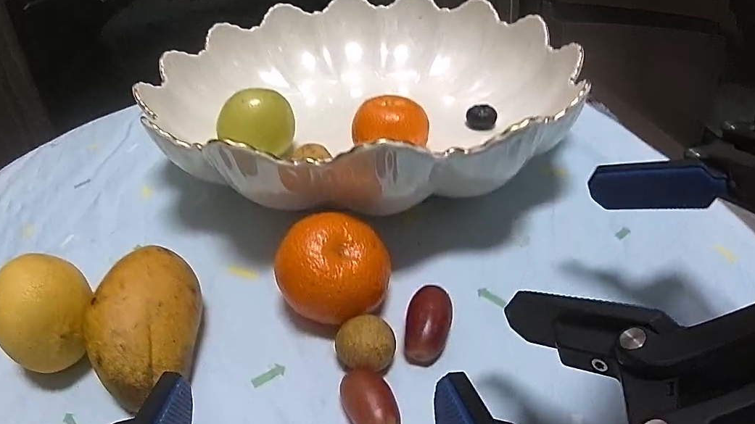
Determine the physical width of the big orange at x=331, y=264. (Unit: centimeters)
4.5 cm

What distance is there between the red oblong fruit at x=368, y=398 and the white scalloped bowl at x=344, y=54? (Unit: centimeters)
31.1 cm

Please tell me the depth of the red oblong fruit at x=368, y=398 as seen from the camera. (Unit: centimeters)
14.7 cm

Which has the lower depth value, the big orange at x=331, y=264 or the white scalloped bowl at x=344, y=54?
The big orange

